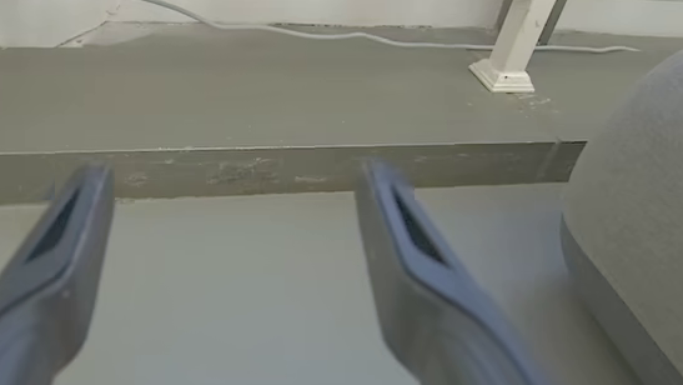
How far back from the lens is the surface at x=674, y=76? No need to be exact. 57 cm.
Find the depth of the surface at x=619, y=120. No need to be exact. 61 cm.
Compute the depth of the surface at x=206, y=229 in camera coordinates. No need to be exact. 68 cm.
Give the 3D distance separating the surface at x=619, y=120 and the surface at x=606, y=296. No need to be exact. 16 cm.
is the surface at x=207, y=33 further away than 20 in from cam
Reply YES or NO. YES.
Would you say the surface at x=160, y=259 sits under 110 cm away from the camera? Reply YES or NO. YES.
